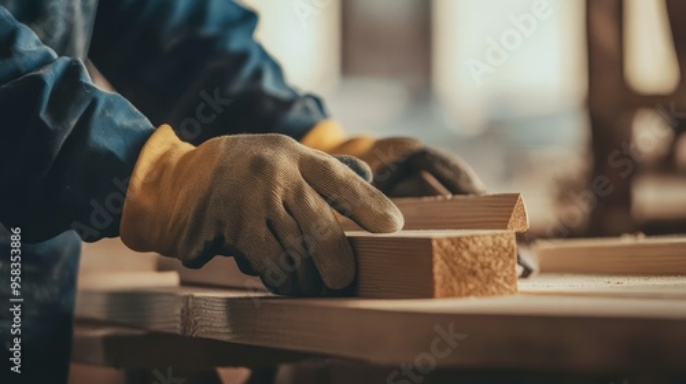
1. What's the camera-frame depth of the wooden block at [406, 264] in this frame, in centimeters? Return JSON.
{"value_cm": 124}
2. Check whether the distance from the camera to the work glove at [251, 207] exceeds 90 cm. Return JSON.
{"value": true}
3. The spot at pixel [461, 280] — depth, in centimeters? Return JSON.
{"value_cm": 124}
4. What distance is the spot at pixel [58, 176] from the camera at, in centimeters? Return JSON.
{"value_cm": 133}
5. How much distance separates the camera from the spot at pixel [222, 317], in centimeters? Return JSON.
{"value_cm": 130}
